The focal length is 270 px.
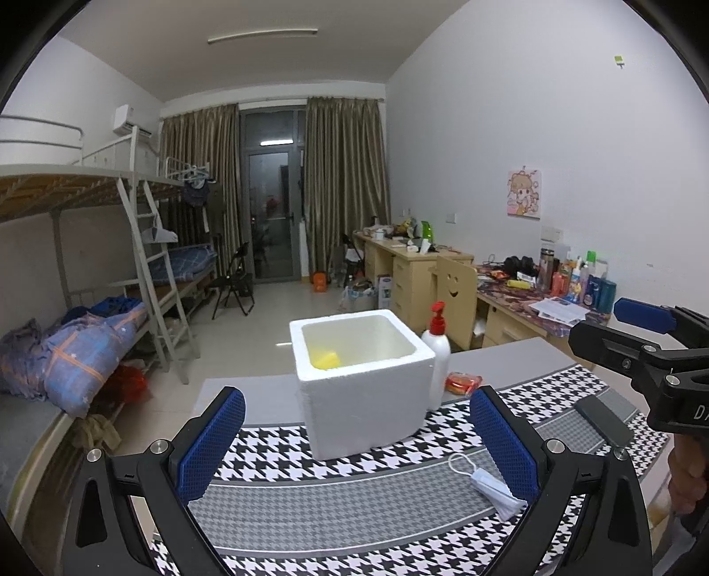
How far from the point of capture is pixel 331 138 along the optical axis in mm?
3244

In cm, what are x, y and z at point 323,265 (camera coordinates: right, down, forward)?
(-47.1, -60.3, 379.7)

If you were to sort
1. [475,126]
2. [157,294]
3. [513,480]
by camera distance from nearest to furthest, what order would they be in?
[513,480] → [475,126] → [157,294]

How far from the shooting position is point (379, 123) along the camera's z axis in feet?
10.790

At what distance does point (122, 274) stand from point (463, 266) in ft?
10.824

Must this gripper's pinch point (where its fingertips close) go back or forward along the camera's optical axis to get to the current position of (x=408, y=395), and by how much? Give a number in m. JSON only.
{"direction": "forward", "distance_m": 0.220}

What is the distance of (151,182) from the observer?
1.572m

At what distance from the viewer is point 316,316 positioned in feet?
9.164

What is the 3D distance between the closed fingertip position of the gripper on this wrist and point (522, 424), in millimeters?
80

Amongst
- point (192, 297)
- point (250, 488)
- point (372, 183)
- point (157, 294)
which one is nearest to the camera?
point (250, 488)

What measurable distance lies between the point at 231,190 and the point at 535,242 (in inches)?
138.97

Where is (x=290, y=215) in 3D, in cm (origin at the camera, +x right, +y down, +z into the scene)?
(-95.6, -133.9, 367.8)

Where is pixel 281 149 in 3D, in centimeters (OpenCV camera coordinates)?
(-107.1, -225.9, 331.7)

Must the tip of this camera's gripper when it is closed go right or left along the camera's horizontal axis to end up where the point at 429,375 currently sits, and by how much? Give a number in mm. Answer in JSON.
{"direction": "right", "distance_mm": 97}

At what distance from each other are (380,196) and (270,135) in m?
1.860

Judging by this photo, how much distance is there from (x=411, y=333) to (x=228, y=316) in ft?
9.172

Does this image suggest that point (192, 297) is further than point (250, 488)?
Yes

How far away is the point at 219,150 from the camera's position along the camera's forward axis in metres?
2.925

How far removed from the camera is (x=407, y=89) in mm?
2496

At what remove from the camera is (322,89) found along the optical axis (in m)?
2.937

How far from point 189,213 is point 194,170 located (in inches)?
38.67

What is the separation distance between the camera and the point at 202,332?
2.407 meters

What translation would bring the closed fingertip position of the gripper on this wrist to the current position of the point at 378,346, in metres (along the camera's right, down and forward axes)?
(0.039, 0.032, 0.351)

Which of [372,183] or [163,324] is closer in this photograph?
[163,324]

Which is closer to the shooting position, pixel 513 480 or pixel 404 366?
pixel 513 480

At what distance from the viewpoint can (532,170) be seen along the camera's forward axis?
1220 millimetres

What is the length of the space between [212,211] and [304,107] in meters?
1.958
